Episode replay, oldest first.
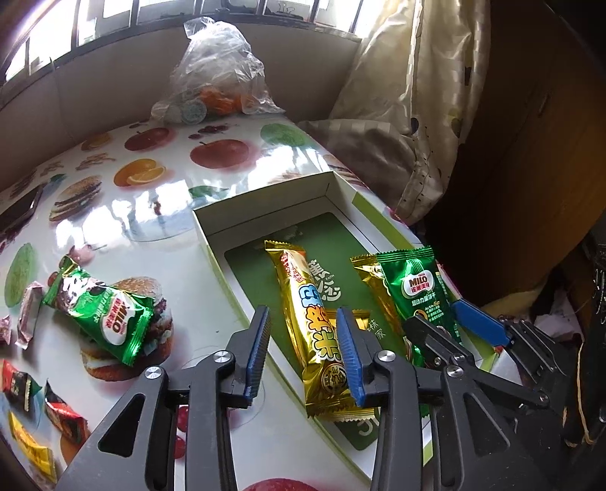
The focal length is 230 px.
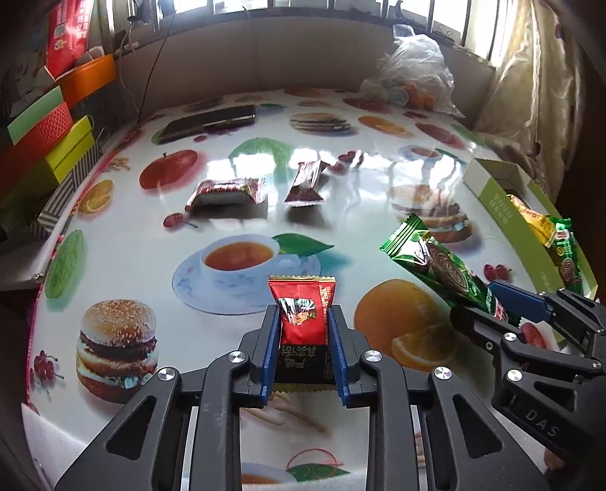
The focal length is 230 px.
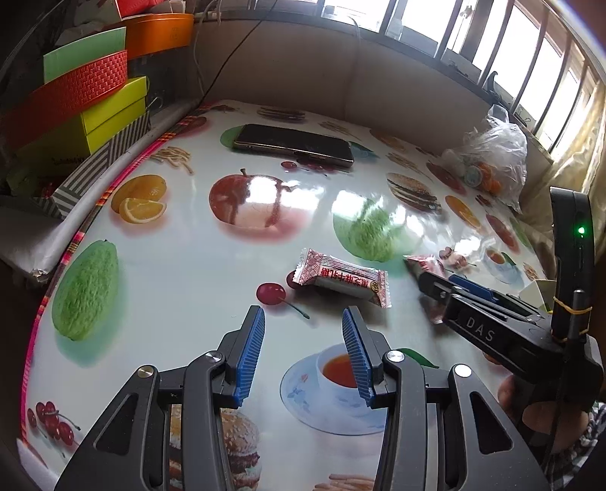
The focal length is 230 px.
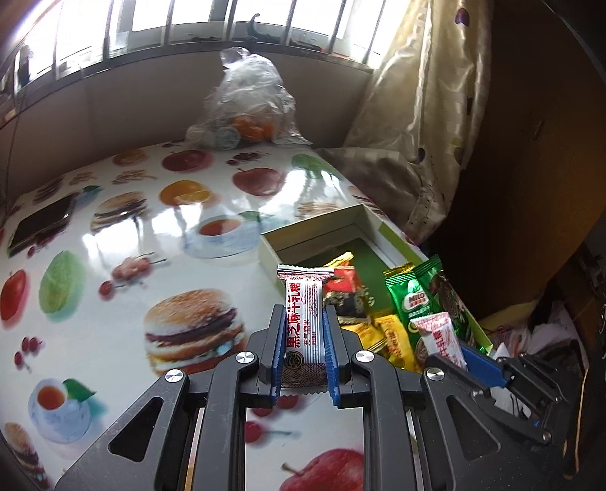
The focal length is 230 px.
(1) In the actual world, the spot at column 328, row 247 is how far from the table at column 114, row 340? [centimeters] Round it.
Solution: About 25 centimetres
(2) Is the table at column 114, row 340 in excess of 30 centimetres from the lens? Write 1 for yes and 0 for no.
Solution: 0
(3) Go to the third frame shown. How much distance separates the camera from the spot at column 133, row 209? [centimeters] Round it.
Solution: About 18 centimetres
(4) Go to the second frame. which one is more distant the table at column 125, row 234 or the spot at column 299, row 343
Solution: The table at column 125, row 234
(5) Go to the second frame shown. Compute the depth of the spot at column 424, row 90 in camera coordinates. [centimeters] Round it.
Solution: About 36 centimetres
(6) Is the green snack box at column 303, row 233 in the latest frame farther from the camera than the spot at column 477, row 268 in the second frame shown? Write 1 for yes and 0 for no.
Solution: 1
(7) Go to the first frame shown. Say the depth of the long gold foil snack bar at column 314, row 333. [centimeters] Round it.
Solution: About 13 centimetres
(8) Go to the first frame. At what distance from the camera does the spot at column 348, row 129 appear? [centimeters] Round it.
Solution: About 50 centimetres
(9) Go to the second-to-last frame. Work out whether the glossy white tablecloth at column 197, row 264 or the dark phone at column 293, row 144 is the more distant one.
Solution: The dark phone
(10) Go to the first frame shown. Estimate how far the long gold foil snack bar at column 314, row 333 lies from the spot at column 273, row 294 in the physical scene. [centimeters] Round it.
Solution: About 6 centimetres
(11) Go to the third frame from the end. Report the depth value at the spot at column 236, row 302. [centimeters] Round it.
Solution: About 15 centimetres
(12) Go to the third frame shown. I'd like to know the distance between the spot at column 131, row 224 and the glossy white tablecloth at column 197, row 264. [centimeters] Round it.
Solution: About 8 centimetres
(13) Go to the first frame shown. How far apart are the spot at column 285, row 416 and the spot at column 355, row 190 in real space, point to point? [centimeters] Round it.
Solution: About 20 centimetres
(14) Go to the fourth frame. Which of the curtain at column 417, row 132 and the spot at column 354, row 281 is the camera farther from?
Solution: The curtain at column 417, row 132
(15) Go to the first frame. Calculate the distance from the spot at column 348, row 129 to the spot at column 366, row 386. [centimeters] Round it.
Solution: About 56 centimetres
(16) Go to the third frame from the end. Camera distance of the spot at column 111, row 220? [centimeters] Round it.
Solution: About 19 centimetres
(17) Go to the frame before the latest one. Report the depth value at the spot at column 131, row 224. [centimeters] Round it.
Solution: About 17 centimetres
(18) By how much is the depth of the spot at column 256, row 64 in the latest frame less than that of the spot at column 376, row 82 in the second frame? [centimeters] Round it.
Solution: 9 centimetres
